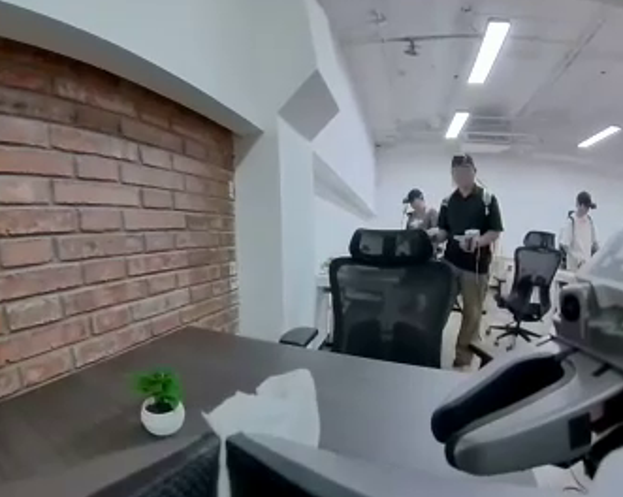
- What's the depth of point column 339, row 287 in this frame?
- 1277 mm
- Point column 115, row 172 or point column 411, row 411, which one's closer?
- Point column 411, row 411
- Less than 10000 mm between the lens and point column 384, row 128?
- Yes
- Point column 42, row 326 closer than 800 mm to the lens?
- Yes
- What distance is point column 34, row 262 from the camera at?
- 361 mm
- What's the distance to point column 121, row 117 from the camera position?
- 576 mm
- Estimate the true distance between point column 384, row 128 and point column 121, row 117.
- 6051 mm
